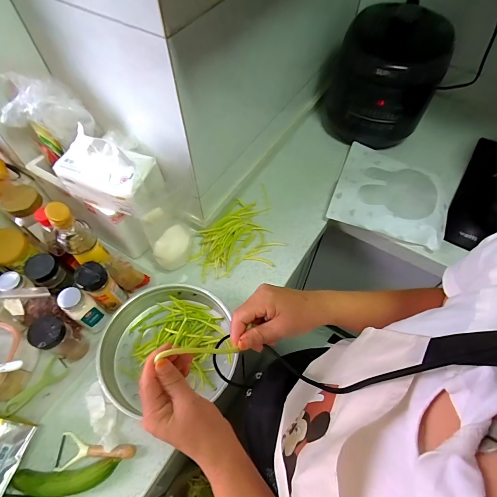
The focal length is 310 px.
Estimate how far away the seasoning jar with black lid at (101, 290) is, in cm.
60.5
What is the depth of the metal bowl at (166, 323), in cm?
60.6
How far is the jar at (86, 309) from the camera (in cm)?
60.8
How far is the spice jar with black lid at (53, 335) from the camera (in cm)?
58.2
